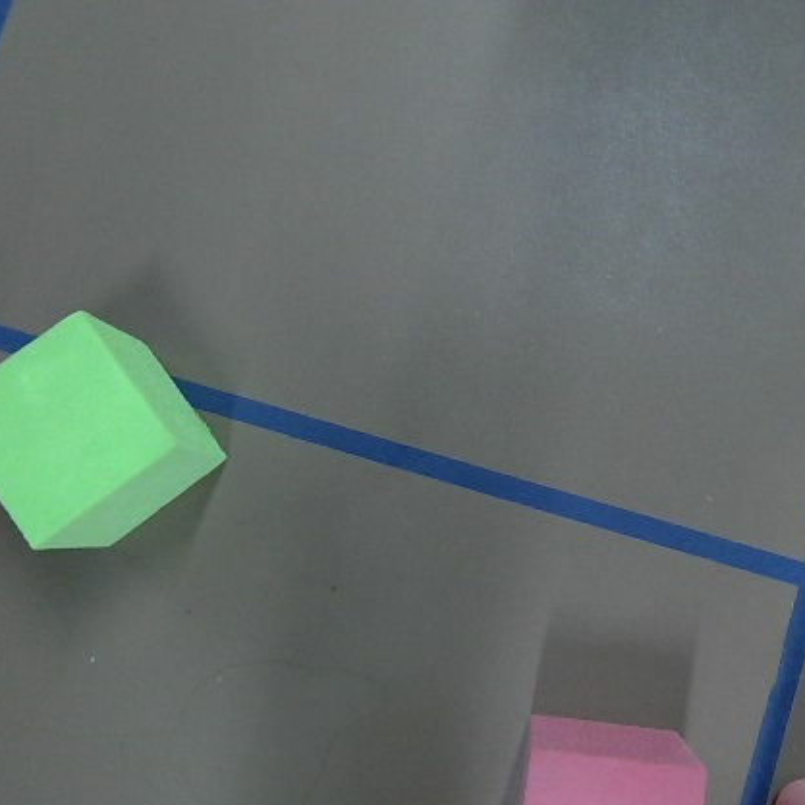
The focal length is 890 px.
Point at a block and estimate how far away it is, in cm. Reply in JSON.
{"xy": [80, 433], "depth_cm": 30.8}
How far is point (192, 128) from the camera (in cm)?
37.8
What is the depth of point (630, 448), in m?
0.37
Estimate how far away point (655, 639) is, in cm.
36.1
